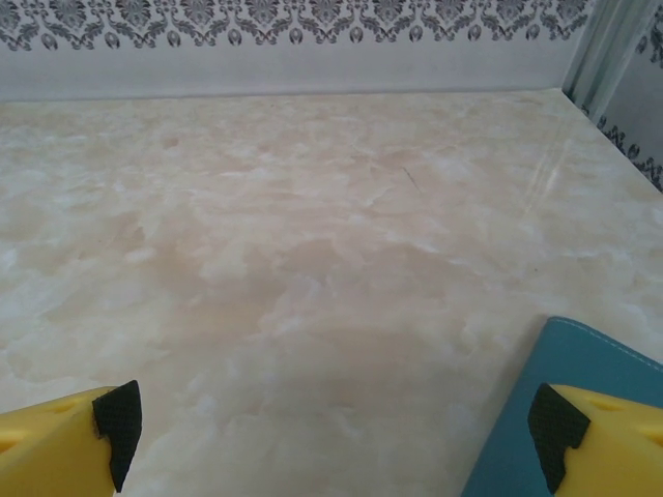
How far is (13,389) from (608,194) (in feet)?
1.242

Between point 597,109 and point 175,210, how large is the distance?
17.11 inches

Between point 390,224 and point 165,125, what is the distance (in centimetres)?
22.7

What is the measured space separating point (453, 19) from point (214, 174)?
0.285 m

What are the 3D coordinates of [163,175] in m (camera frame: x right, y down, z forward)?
(-0.128, -0.059, 0.307)

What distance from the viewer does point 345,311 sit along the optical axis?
220 millimetres

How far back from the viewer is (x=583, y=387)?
18.6 centimetres

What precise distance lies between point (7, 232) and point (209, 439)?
20.6cm

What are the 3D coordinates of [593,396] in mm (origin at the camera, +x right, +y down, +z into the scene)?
(53, 29, 82)

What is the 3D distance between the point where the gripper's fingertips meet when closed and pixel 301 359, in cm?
10.9

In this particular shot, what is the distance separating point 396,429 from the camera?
17.6cm

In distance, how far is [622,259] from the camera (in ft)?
0.809

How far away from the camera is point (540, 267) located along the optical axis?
24.2cm

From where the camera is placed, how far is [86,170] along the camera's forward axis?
0.312 meters

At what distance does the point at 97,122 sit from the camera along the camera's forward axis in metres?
0.363

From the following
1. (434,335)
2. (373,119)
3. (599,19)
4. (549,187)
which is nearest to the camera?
(434,335)

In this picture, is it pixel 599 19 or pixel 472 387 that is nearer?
pixel 472 387

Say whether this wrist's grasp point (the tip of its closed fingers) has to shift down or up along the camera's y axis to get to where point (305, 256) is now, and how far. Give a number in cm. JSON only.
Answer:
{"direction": "up", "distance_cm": 3.3}

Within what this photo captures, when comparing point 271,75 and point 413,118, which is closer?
point 413,118

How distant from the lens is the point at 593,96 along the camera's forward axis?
1.393ft

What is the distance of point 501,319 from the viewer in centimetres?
21.6

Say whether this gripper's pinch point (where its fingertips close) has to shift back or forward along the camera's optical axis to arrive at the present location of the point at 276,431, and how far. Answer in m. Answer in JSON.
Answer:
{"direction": "forward", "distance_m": 0.082}

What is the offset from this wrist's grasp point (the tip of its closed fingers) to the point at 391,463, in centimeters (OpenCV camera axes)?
(2.4, 5.1, 7.3)

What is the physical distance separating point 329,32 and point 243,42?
3.39 inches

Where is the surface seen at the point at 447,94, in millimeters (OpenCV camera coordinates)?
(114, -157, 402)

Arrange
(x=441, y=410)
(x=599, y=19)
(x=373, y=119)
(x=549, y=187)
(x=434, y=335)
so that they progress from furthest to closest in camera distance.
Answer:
(x=599, y=19) > (x=373, y=119) > (x=549, y=187) > (x=434, y=335) > (x=441, y=410)
